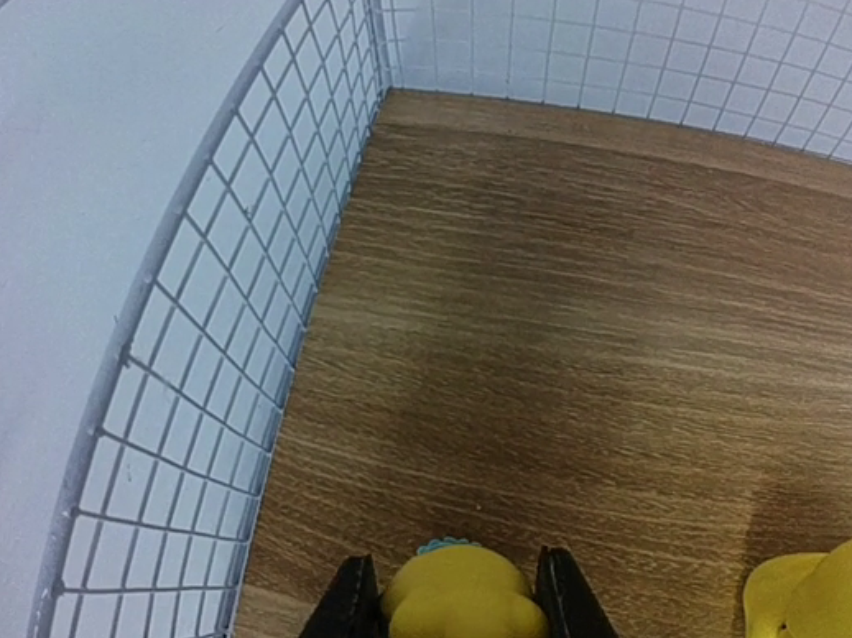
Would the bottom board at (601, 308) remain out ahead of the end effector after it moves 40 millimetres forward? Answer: yes
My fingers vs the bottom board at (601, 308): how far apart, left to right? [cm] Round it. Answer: 4 centimetres to the right
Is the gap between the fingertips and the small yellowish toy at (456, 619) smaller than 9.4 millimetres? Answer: no
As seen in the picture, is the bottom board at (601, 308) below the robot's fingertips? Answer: no
